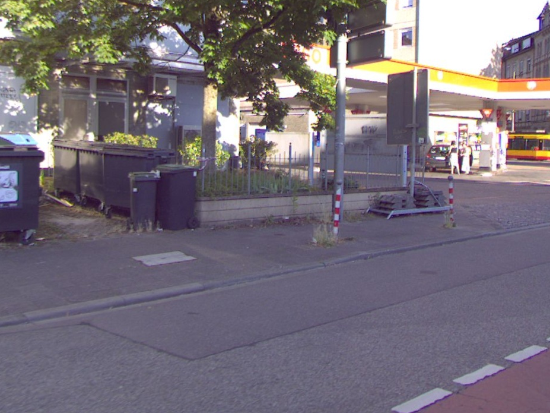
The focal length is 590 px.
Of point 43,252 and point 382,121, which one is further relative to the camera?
point 382,121

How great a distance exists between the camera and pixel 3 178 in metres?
7.82

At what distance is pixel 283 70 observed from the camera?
1230cm

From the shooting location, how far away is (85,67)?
15.2m

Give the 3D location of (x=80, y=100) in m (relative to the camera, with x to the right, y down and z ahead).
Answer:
(-5.15, -2.70, 15.21)

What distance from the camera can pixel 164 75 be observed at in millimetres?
16462

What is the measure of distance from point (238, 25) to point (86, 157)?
3926mm

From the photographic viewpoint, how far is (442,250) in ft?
30.3

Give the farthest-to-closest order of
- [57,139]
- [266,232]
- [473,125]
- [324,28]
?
[473,125] → [57,139] → [324,28] → [266,232]

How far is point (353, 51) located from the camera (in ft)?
36.7

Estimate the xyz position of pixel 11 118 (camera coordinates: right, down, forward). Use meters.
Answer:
(-6.47, -2.06, 14.02)

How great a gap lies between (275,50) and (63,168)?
5.69 metres

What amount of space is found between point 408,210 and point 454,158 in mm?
18130

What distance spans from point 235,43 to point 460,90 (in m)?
15.7

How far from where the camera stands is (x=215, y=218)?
1036 centimetres

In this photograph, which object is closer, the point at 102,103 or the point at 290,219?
the point at 290,219

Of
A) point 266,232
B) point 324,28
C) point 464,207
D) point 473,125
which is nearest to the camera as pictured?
point 266,232

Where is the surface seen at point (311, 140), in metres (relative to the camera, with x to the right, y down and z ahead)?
(1.03, -1.79, 16.48)

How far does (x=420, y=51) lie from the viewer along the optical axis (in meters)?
42.0

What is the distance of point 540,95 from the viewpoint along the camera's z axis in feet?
94.3

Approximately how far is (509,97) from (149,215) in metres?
25.1

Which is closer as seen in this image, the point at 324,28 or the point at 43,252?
the point at 43,252

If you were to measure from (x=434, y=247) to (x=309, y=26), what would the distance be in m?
4.20
